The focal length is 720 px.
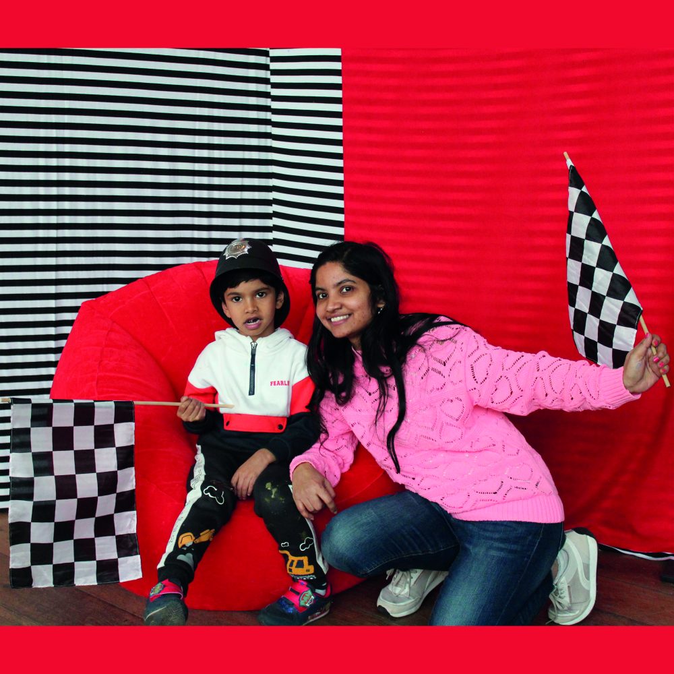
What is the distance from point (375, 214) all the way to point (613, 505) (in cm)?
130

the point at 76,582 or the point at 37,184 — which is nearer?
the point at 76,582

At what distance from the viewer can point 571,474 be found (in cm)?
240

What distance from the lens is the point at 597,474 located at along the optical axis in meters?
2.36

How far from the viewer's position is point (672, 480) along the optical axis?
7.32 ft

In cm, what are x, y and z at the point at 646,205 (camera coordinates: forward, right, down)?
(218, 94, -40)

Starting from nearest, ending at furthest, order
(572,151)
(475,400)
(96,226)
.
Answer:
(475,400), (572,151), (96,226)

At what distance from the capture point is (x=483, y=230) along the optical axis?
2.46 m

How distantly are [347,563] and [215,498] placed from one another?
1.25ft

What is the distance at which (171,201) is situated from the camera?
2.83m

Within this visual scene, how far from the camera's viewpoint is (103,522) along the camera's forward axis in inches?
72.9

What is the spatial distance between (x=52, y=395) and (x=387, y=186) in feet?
4.42

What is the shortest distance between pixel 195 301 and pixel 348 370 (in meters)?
0.70

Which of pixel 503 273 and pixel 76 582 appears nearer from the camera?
pixel 76 582

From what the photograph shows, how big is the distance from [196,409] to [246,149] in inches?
54.4

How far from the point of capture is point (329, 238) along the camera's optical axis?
2865mm

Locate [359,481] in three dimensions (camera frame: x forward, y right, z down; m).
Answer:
(2.02, 0.06, 0.40)

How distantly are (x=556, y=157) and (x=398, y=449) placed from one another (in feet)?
3.58

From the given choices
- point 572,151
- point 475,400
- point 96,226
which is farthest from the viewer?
point 96,226

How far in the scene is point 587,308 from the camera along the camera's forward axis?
1809mm

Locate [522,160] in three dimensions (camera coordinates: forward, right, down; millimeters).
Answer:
(2350, 603, -577)

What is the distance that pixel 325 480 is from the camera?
190cm

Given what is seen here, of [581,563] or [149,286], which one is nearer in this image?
[581,563]
